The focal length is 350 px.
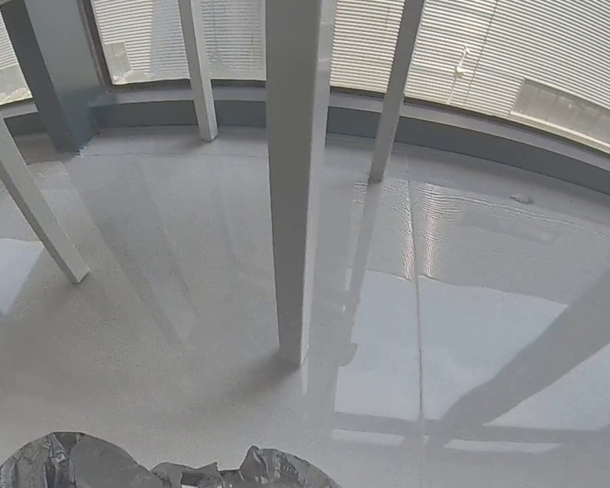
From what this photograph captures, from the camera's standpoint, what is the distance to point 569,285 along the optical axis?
0.458 meters

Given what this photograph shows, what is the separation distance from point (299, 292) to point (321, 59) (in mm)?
163

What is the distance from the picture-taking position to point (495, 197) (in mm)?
595

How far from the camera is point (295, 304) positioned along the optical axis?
0.279 meters

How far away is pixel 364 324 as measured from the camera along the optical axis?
40.4cm

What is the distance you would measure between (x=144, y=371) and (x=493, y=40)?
0.795m

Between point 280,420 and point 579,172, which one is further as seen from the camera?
point 579,172

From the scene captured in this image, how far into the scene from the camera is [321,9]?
136 millimetres

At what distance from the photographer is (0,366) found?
1.162ft

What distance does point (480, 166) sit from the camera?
2.164 feet

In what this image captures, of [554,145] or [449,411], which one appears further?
[554,145]

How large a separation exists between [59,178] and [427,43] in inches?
29.02

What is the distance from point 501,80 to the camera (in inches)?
25.44

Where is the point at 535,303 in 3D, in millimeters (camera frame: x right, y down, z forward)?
(324, 70, 431)

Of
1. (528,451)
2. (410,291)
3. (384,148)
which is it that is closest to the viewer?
(528,451)

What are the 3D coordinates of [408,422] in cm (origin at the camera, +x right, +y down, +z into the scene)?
(10.8, 18.0, 32.0)

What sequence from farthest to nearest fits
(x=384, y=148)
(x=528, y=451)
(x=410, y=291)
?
(x=384, y=148)
(x=410, y=291)
(x=528, y=451)

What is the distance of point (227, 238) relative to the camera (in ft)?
1.638

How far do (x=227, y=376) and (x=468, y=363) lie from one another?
27.8 centimetres

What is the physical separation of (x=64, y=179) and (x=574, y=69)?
1008 millimetres

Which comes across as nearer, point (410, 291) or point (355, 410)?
point (355, 410)

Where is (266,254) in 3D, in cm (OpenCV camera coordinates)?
(-5.2, 1.3, 48.0)

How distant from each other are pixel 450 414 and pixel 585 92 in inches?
28.49
